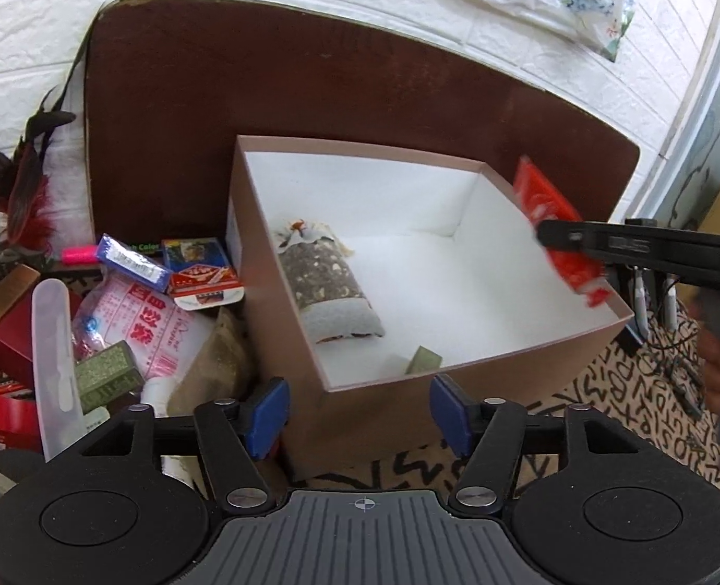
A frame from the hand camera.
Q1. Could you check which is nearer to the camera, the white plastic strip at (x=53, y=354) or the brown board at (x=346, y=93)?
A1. the white plastic strip

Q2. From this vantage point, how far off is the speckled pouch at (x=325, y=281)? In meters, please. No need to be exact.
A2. approximately 0.33 m

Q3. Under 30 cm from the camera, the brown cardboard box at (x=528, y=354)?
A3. yes

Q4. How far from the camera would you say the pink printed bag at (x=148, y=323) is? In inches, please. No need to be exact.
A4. approximately 9 in

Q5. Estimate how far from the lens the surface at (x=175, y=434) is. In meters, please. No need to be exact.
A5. approximately 0.08 m

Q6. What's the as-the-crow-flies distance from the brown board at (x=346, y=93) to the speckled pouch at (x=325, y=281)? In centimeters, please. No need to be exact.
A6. approximately 18 cm

